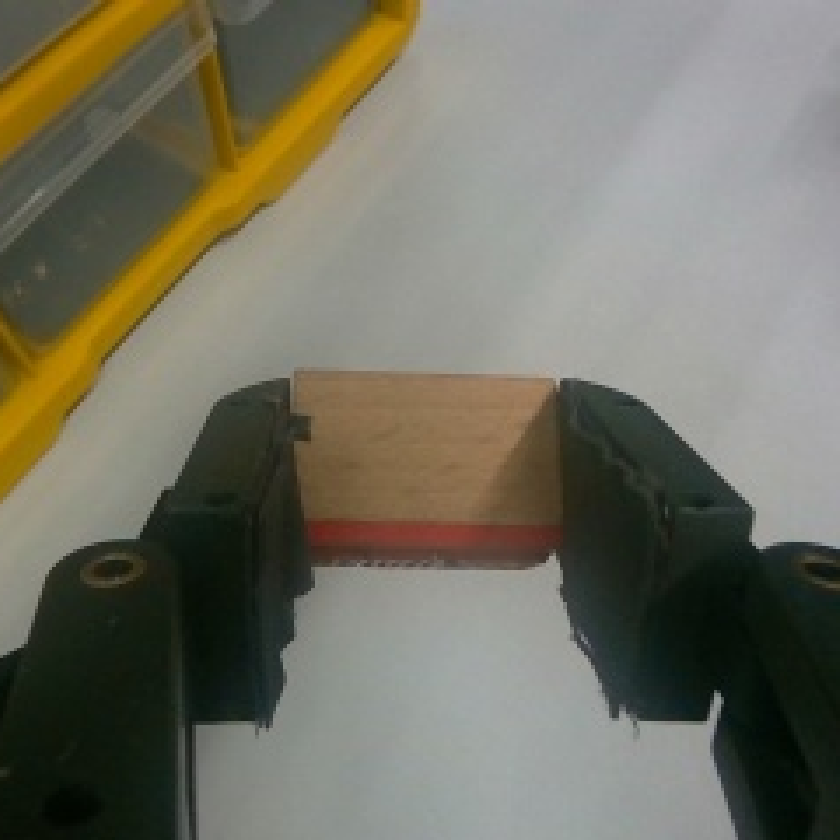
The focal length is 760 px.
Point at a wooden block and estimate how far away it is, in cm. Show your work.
Position in the image: (428, 460)
Edge pixels: (427, 376), (427, 565)
Apparent size = 565 - 376 = 189 px
True size ≈ 2.7 cm
Distance from the camera = focal length * true size / apparent size = 760 * 2.7 / 189 = 10.9 cm
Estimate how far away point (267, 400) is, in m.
0.103
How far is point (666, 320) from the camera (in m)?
0.315
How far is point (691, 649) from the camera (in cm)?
7.8
